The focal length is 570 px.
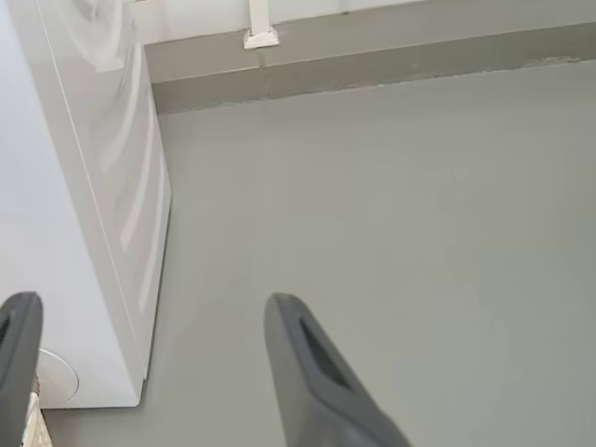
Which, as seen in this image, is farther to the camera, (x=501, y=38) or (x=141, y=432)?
(x=501, y=38)

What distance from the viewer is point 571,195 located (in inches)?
35.88

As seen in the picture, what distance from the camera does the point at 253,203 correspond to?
3.098ft

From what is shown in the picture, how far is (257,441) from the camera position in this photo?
577mm

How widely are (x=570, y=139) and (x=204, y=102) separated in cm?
67.0

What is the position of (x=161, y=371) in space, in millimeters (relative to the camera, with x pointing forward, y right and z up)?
(650, -160, -180)

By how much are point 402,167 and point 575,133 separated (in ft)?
0.910

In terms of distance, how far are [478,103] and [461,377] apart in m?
0.664

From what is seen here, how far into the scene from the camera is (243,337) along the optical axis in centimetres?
69.8

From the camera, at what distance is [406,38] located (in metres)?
1.278

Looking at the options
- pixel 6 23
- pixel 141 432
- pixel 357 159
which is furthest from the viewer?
pixel 357 159

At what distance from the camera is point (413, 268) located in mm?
797

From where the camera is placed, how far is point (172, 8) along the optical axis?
4.432 feet

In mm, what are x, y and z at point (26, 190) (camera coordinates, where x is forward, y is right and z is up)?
(404, -207, 27)

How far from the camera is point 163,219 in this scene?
861 mm

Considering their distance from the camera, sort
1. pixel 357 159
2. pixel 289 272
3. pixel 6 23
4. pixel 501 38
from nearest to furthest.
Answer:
pixel 6 23 → pixel 289 272 → pixel 357 159 → pixel 501 38

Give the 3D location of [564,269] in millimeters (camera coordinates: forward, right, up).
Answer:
(783, 312, -60)

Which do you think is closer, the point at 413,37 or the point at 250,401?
the point at 250,401

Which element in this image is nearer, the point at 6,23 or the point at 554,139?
the point at 6,23

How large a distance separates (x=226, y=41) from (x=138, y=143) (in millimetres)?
734

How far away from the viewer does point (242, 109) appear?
125.5 centimetres

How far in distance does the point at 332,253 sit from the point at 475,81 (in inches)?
23.58

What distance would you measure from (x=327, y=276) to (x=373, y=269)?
0.195 ft
